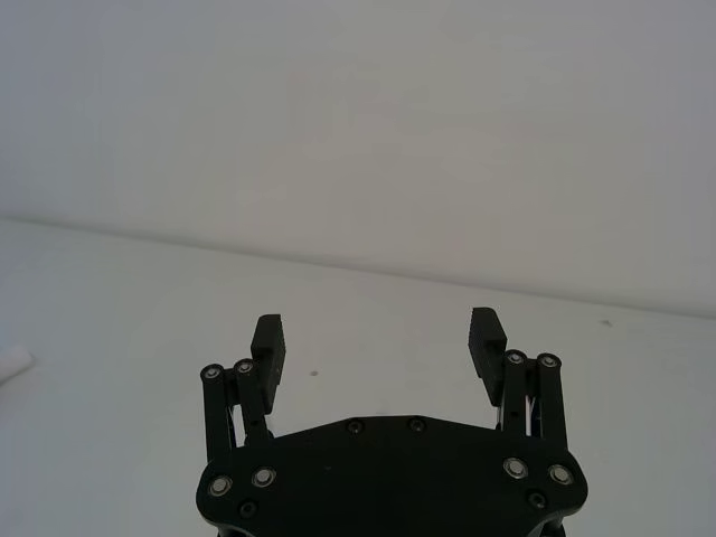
(1) What's the depth of point x=499, y=215 in this frame (cm)? Digits only.
Solution: 49.2
(2) How much distance separates the camera from point x=301, y=223 (cm)? Digits only.
Solution: 56.0
(3) Is point x=365, y=283 or point x=574, y=118 the nearer one?
Solution: point x=574, y=118
(4) Identify the one closer to the camera: point x=649, y=131 or point x=685, y=507.
Solution: point x=685, y=507
(5) How far away from the viewer does point x=166, y=319 sit (cm)? Digits only.
Solution: 45.5
